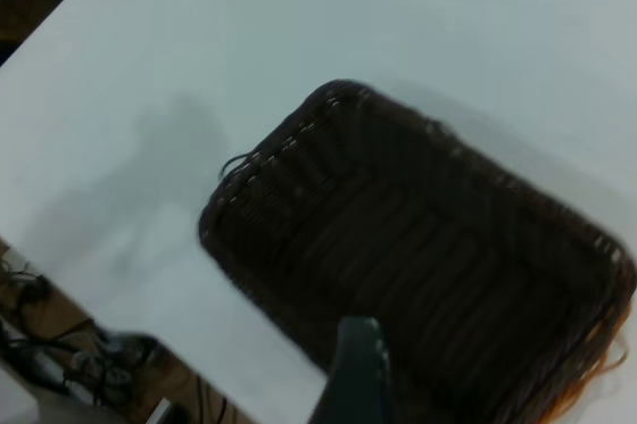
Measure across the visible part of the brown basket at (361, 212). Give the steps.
True size: about 32.1 cm
Edges: (264, 140), (570, 385)
Apparent size = sqrt((570 - 264)^2 + (385 - 140)^2) = 392 px
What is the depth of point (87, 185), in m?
0.818
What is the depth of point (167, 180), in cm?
78.7
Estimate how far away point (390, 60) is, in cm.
77.4
